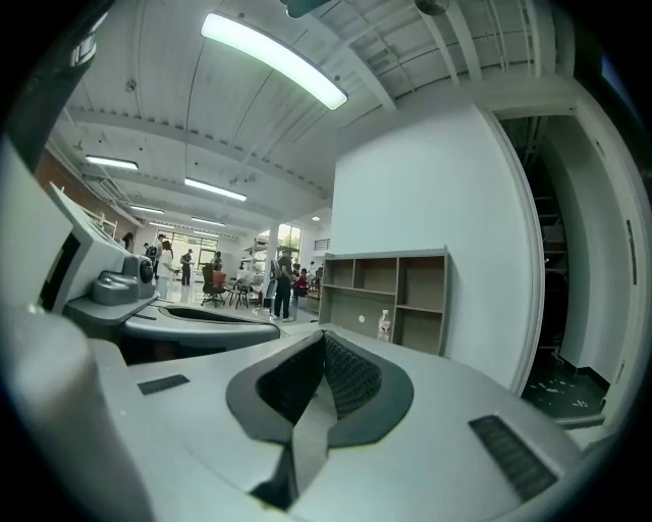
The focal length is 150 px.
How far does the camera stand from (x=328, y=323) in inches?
46.29

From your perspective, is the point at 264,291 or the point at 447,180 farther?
the point at 264,291

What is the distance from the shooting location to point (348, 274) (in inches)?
44.72

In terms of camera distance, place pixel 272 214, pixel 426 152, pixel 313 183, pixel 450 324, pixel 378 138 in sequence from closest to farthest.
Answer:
pixel 450 324, pixel 426 152, pixel 378 138, pixel 313 183, pixel 272 214

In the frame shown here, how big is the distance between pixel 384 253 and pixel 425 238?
0.260m

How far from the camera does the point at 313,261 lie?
4242mm

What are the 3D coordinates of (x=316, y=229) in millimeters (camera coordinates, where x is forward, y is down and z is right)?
(4376, -800, -311)

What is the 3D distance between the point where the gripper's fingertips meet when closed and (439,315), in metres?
0.848

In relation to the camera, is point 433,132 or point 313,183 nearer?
point 433,132

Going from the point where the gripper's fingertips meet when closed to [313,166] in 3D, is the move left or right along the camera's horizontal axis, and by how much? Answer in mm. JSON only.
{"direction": "left", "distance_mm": 222}

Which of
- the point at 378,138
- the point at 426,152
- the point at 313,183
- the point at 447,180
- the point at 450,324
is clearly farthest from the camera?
the point at 313,183

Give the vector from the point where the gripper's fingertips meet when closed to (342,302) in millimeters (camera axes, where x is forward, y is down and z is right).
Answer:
(1034, 287, 126)

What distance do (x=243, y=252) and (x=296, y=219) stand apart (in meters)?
2.178

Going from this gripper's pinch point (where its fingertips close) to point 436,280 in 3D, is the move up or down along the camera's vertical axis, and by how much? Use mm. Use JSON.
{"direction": "down", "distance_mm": 71}

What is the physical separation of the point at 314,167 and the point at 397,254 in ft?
7.252

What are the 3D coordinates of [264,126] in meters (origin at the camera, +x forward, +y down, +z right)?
(1.503, -1.639, -0.786)

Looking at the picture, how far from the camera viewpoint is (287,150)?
195.6 cm

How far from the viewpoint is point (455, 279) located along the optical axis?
65.9 cm

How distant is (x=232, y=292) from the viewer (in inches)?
154.04

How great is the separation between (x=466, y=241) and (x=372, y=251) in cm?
58.4

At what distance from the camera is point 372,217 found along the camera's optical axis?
1.097 m

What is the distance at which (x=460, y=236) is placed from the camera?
66.4 centimetres

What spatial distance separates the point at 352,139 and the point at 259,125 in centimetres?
119.4

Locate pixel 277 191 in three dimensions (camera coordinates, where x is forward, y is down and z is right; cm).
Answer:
(306.3, -142.6, -106.1)

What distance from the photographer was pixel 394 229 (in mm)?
955

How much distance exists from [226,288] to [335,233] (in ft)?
13.793

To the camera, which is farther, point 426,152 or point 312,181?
point 312,181
